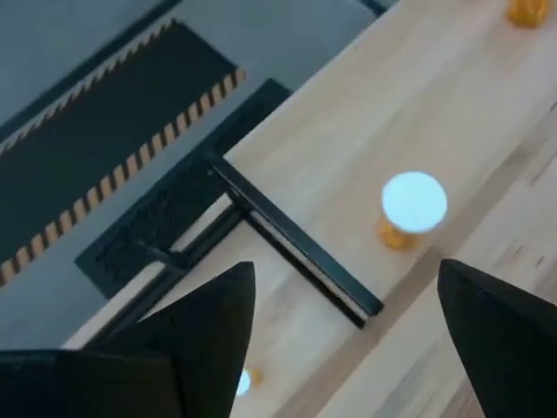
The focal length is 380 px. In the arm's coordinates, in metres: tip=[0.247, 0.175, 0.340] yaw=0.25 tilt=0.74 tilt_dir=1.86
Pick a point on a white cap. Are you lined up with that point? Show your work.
White cap: at (413, 196)
Where the gripper would land, going straight down: (333, 344)
Error right in the image ≈ 0.056 m
Error up in the image ≈ 0.088 m
Image right, in the arm's axes = (cos(yaw), sin(yaw)) = (cos(0.25), sin(0.25)) = (0.969, 0.247)
Image up, in the arm's axes = (-sin(yaw), cos(yaw)) = (-0.247, 0.969)
Move = error right · image right + error up · image up = 0.056 · (0.969, 0.247) + 0.088 · (-0.247, 0.969) = (0.033, 0.099) m
Target = tip + move = (0.247, 0.175) + (0.033, 0.099) = (0.280, 0.274) m
Length of the move = √(0.033² + 0.099²) = 0.104 m
Lined up (within 0.02 m)? 0.104 ≥ 0.02, so no
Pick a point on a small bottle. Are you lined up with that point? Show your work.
Small bottle: at (529, 17)
Where the gripper would land, going straight down: (333, 344)
Error right in the image ≈ 0.207 m
Error up in the image ≈ 0.305 m
Image right, in the arm's axes = (cos(yaw), sin(yaw)) = (cos(0.25), sin(0.25)) = (0.969, 0.247)
Image up, in the arm's axes = (-sin(yaw), cos(yaw)) = (-0.247, 0.969)
Move = error right · image right + error up · image up = 0.207 · (0.969, 0.247) + 0.305 · (-0.247, 0.969) = (0.125, 0.347) m
Target = tip + move = (0.247, 0.175) + (0.125, 0.347) = (0.372, 0.522) m
Length of the move = √(0.125² + 0.347²) = 0.369 m
Lined up (within 0.02 m)? 0.369 ≥ 0.02, so no
